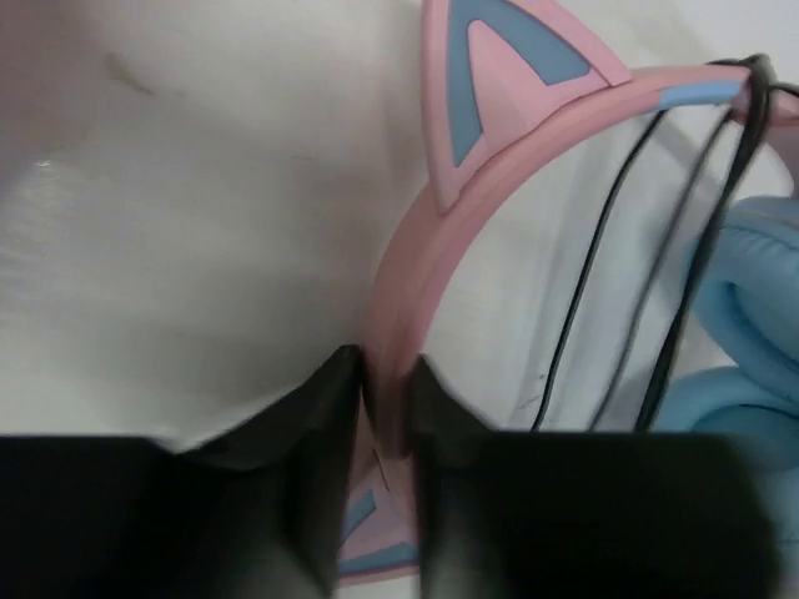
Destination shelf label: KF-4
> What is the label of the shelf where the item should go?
The item should go to the shelf labelled KF-4.
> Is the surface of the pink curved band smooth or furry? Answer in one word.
Smooth
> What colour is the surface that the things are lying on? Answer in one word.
White
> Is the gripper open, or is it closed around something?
The gripper is closed on the pink band.
> Which is closest to the pincers, the pink cat-ear headband at 431,237 or the cat ear at 499,75?
The pink cat-ear headband.
